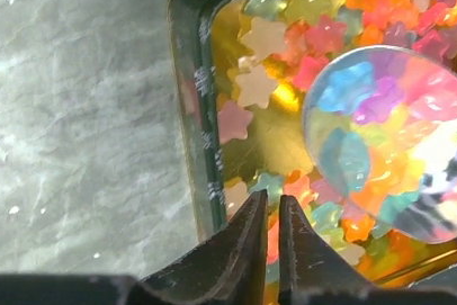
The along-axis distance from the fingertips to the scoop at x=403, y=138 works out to 1.4 inches.
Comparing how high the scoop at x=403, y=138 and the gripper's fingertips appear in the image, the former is higher.
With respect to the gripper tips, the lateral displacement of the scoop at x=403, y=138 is 2.0 inches to the right.
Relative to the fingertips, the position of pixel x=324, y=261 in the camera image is lower.
